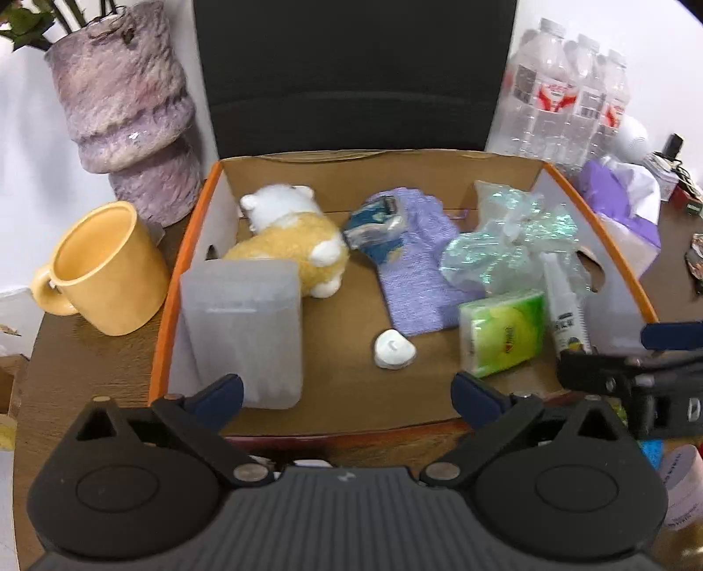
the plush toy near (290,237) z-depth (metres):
0.22
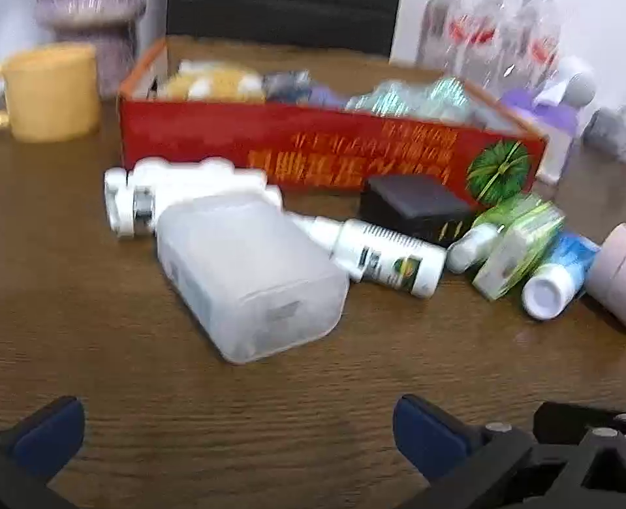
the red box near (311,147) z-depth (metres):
0.34
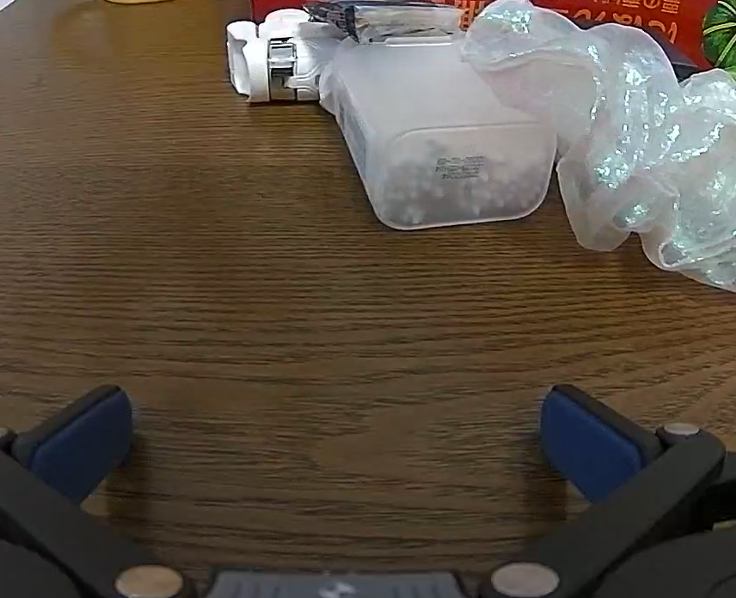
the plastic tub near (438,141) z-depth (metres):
0.20
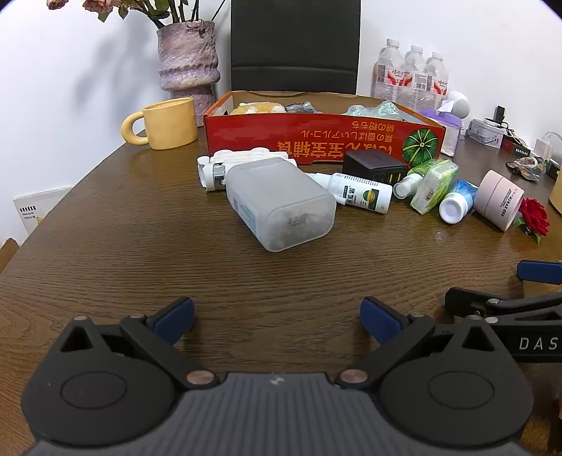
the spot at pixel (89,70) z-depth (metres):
0.47
